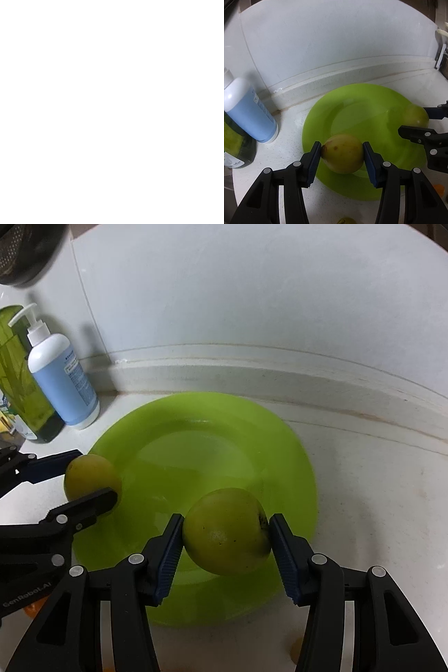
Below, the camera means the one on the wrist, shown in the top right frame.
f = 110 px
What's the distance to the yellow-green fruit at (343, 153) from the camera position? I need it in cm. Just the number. 9.4
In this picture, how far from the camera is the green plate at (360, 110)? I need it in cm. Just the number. 19.9
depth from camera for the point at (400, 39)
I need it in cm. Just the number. 21.3
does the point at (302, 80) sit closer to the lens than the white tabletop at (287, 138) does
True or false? False
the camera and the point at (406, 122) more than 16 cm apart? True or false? False
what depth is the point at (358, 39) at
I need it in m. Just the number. 0.190
